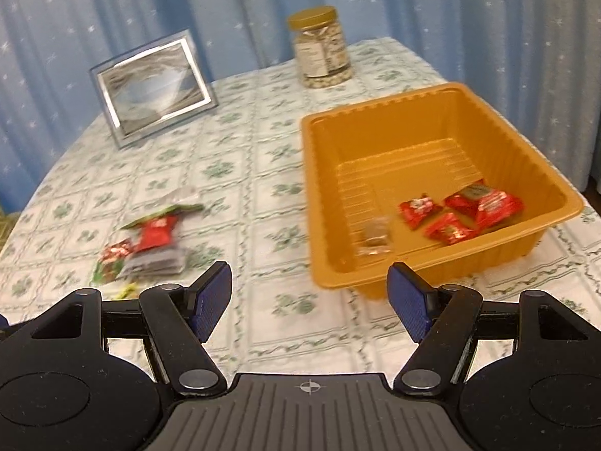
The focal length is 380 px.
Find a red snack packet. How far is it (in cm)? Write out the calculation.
Pixel: (416, 211)
Endpoints: (403, 219), (431, 198)
Size in pixels = sqrt((431 - 403)^2 + (219 - 198)^2) = 35 px
True size ≈ 3.4 cm
Distance = focal length * true size / size in pixels = 380 * 3.4 / 35 = 36.9 cm
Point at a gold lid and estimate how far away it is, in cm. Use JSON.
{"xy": [311, 18], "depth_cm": 64.6}
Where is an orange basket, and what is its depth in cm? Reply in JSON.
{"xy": [374, 155], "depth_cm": 48.1}
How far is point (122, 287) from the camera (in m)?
0.386
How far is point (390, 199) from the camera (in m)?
0.407
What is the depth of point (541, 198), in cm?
28.4
